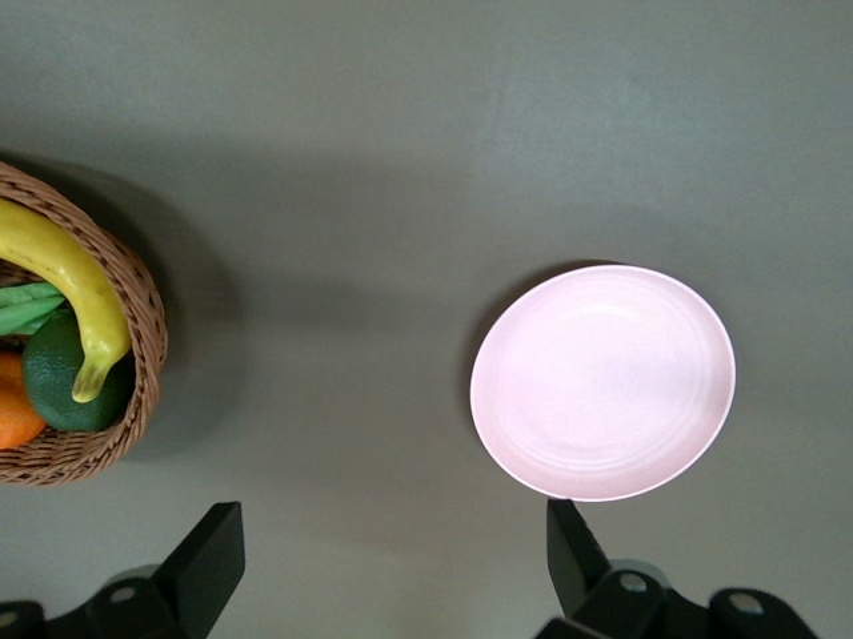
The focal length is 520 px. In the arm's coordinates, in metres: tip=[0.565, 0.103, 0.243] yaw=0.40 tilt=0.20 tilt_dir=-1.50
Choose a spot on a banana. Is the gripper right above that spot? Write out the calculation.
Banana: pixel (36, 245)
Where the gripper would land: (433, 302)
Gap right in the image ~ -0.262 m
Gap up in the image ~ 0.054 m
Image right, in the arm's axes = (cos(yaw), sin(yaw)) = (cos(0.40), sin(0.40)) = (0.921, 0.389)
Image up, in the arm's axes = (-sin(yaw), cos(yaw)) = (-0.389, 0.921)
Move = gap right * image right + gap up * image up = -0.262 * (0.921, 0.389) + 0.054 * (-0.389, 0.921) = (-0.262, -0.052) m
New position = tip + move = (0.565, 0.103) + (-0.262, -0.052) = (0.303, 0.051) m
Distance to move = sqrt((-0.262)**2 + (-0.052)**2) = 0.267 m
Lined up (within 0.02 m)? 0.267 >= 0.02, so no
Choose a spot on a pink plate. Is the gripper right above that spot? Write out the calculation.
Pink plate: pixel (603, 380)
Where the gripper would land: (433, 302)
Gap right in the image ~ 0.134 m
Gap up in the image ~ -0.063 m
Image right, in the arm's axes = (cos(yaw), sin(yaw)) = (cos(0.40), sin(0.40)) = (0.921, 0.389)
Image up, in the arm's axes = (-sin(yaw), cos(yaw)) = (-0.389, 0.921)
Move = gap right * image right + gap up * image up = 0.134 * (0.921, 0.389) + (-0.063) * (-0.389, 0.921) = (0.148, -0.006) m
New position = tip + move = (0.565, 0.103) + (0.148, -0.006) = (0.713, 0.097) m
Distance to move = sqrt(0.148**2 + (-0.006)**2) = 0.148 m
Lined up (within 0.02 m)? 0.148 >= 0.02, so no
